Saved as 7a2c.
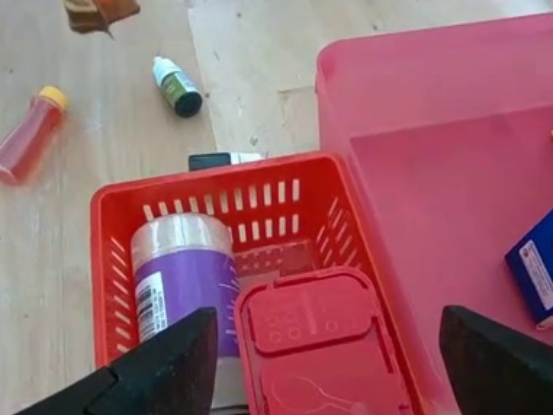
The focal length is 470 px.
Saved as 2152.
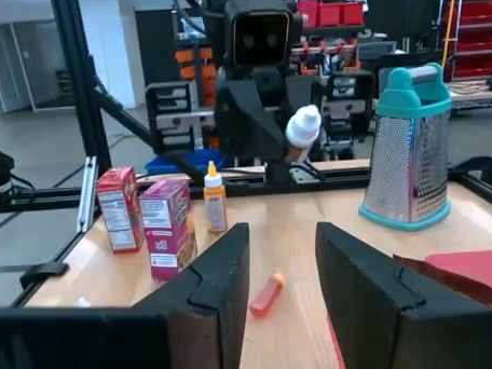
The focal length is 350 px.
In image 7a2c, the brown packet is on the left.
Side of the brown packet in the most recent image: right.
